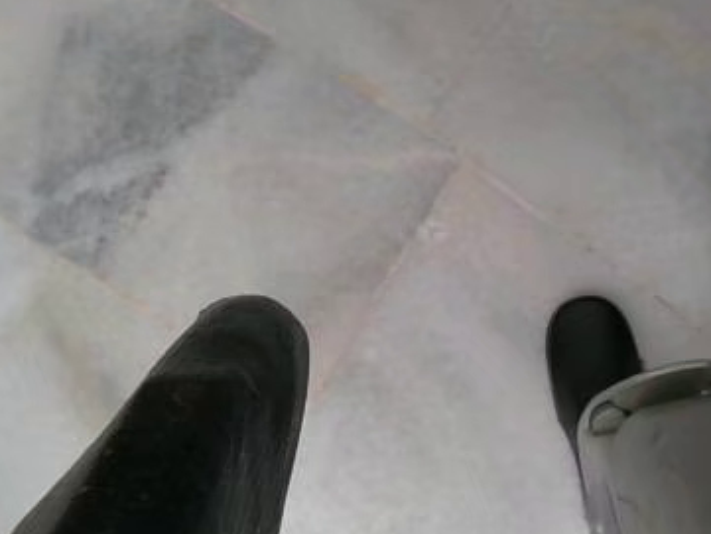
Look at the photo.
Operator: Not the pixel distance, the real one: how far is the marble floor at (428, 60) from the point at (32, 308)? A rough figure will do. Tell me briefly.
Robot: Roughly 0.40 m.
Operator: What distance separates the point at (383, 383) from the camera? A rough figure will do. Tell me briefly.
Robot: Looks like 0.65 m.
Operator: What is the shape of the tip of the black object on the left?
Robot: The tip of the black object on the left is rounded.
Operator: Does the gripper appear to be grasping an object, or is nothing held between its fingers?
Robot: Nothing is held between its fingers
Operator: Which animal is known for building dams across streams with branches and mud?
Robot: The beaver
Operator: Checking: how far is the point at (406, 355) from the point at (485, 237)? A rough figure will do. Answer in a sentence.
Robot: That's roughly 0.11 m.
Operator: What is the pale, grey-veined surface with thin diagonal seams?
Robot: A stone-look tiled floor
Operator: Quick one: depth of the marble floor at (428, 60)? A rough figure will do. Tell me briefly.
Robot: 0.64 m, roughly.
